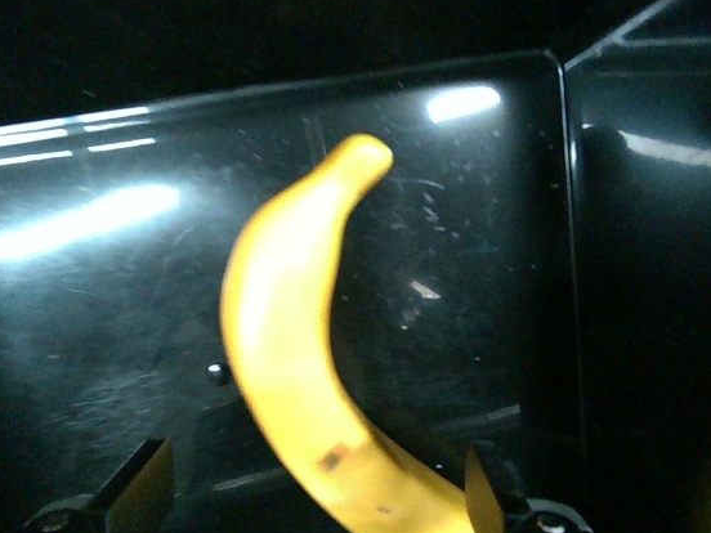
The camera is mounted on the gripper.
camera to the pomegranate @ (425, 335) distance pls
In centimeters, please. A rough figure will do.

pomegranate not found

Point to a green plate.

not visible

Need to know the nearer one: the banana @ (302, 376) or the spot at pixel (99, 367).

the banana @ (302, 376)

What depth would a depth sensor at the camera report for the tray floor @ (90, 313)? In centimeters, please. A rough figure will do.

approximately 20 cm

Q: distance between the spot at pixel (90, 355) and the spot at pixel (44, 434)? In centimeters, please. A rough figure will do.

approximately 4 cm

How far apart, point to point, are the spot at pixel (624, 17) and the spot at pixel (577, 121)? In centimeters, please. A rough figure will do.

approximately 4 cm

